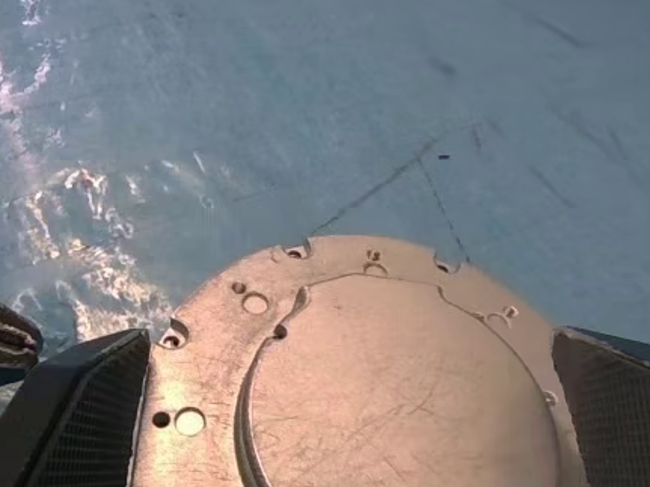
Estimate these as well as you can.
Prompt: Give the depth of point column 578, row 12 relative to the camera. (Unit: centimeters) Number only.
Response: 28.5

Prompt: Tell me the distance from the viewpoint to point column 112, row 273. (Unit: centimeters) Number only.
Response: 16.5

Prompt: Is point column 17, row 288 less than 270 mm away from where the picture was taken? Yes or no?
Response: Yes

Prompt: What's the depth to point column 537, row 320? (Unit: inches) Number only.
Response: 4.6

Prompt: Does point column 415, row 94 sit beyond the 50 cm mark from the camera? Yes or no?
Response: No

